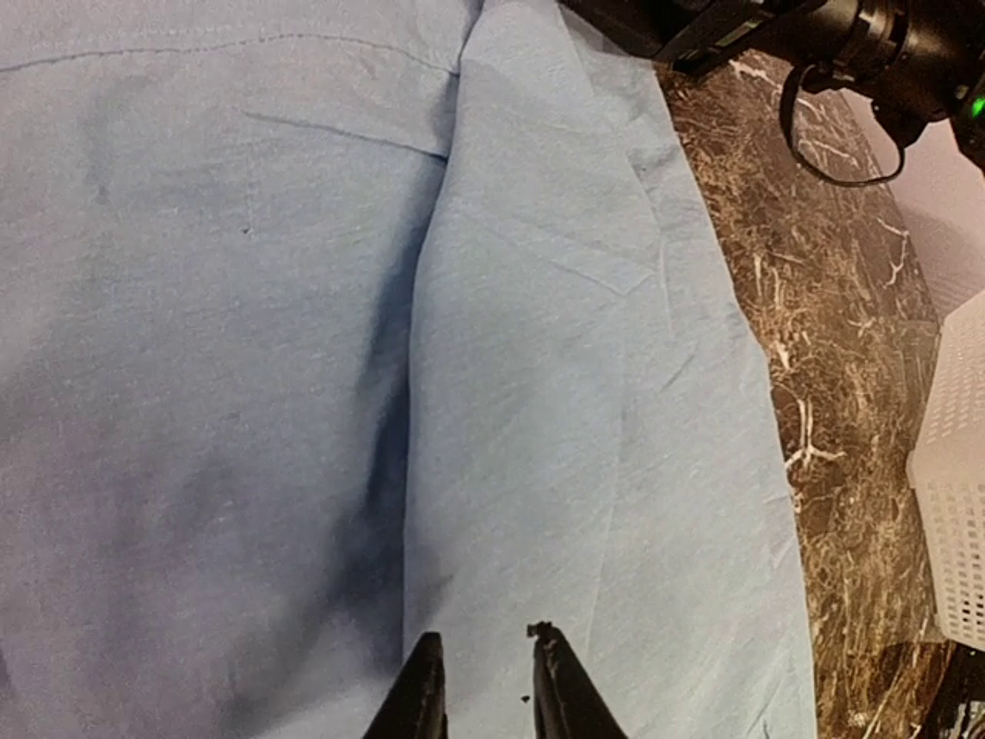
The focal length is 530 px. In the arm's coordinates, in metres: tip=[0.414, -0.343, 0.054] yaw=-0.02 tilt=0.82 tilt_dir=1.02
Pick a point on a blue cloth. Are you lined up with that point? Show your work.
Blue cloth: pixel (380, 354)
Spot straight below the gripper: (439, 627)
Error right in the image ~ -0.013 m
Error up in the image ~ 0.066 m
Image right, in the arm's axes = (cos(yaw), sin(yaw)) = (cos(-0.02), sin(-0.02)) = (1.000, -0.020)
Image up, in the arm's axes = (-sin(yaw), cos(yaw)) = (0.020, 1.000)
Move = error right * image right + error up * image up = -0.013 * (1.000, -0.020) + 0.066 * (0.020, 1.000) = (-0.012, 0.066) m
Target = tip + move = (0.414, -0.343) + (-0.012, 0.066) = (0.402, -0.277) m
Length of the move = sqrt((-0.012)**2 + 0.066**2) = 0.067 m
Lined up (within 0.02 m)? 0.067 >= 0.02, so no
